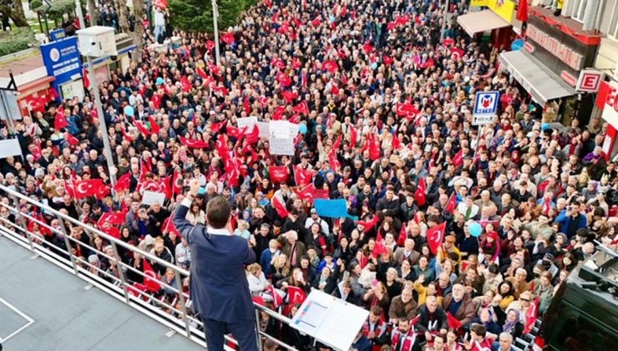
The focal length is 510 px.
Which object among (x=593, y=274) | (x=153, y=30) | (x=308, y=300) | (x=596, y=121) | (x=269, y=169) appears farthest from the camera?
(x=153, y=30)

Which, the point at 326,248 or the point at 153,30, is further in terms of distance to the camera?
the point at 153,30

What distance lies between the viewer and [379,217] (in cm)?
997

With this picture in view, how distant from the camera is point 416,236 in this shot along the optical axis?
9.28 meters

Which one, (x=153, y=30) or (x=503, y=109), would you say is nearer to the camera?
(x=503, y=109)

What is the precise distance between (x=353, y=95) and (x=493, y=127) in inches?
197

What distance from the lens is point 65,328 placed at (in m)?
5.64

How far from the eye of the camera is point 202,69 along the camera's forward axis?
67.6 feet

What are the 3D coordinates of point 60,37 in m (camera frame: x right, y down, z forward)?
(-10.18, -5.66, 21.06)

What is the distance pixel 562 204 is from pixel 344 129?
6.62 m

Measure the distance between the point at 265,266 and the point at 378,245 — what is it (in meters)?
2.01

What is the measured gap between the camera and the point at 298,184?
11898 millimetres

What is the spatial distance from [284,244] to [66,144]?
7771 mm

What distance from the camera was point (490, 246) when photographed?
8.97 m

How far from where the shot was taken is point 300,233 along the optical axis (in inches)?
386

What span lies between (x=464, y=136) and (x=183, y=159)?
7196 millimetres

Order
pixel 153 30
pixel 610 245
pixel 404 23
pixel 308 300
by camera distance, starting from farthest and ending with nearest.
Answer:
pixel 153 30 → pixel 404 23 → pixel 610 245 → pixel 308 300

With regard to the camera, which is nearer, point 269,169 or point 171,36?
point 269,169

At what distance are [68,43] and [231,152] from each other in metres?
8.98

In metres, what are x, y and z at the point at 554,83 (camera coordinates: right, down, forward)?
(7.86, -2.95, 16.42)

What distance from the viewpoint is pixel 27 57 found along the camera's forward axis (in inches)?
775

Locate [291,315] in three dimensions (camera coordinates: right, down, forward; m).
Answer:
(-0.26, 2.03, 7.46)

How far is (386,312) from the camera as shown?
7.68m
